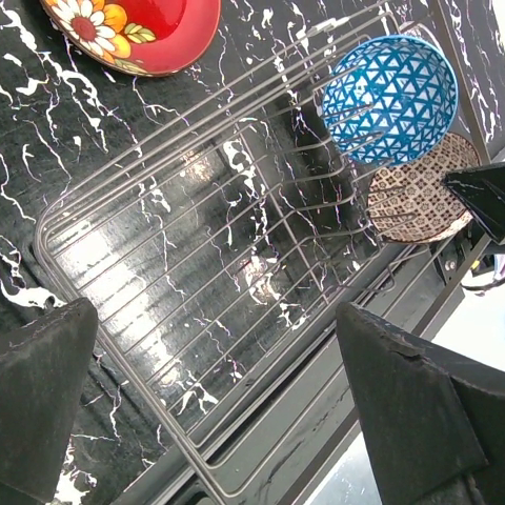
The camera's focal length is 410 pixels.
[request] If you cut the photo in half but wanted to keep the part of the beige patterned bowl located at <412, 209>, which half would you keep, left or right?
(a) right (b) left
[reply] (a)
[request] Suppose two grippers wait at opposite side edges of the image. Which one, left or right, has the longer reach to the blue patterned bowl located at <403, 76>?
(a) left (b) right
[reply] (a)
